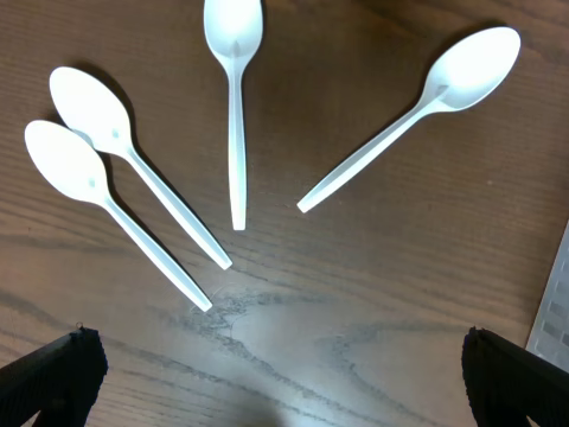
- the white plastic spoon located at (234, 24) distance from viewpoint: 0.242 m
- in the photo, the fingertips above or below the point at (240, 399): above
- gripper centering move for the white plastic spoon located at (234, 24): left by 0.028 m / up by 0.073 m
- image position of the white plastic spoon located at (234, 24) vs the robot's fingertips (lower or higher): higher
